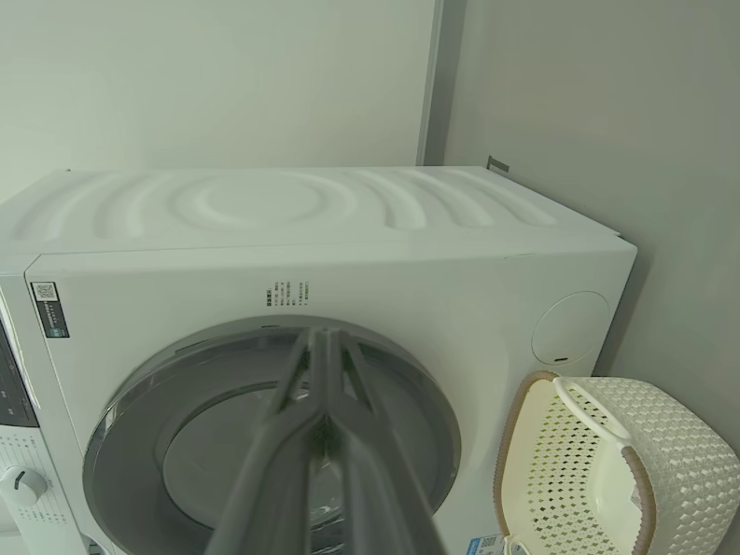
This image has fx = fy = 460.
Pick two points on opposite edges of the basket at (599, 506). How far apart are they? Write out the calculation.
True span ≈ 26.6 cm
Opposite edges: (493, 483), (723, 534)
Apparent span = √((723 - 493)² + (534 - 483)²) = 236 px
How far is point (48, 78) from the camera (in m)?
0.850
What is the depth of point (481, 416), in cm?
59.8
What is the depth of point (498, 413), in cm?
59.9
